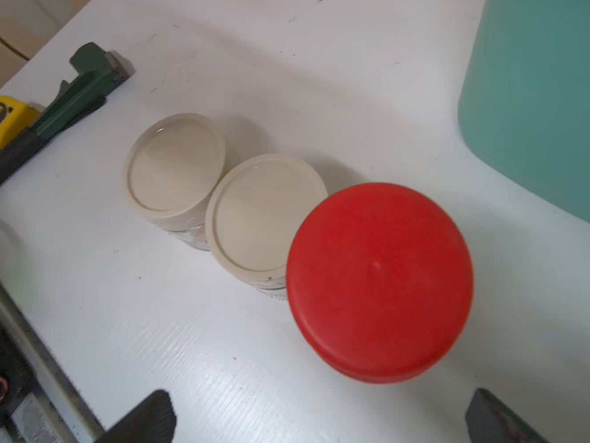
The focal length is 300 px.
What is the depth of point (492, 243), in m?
0.227
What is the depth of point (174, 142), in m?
0.216
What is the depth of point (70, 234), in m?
0.296
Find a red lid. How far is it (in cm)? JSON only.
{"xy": [378, 281], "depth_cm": 12.1}
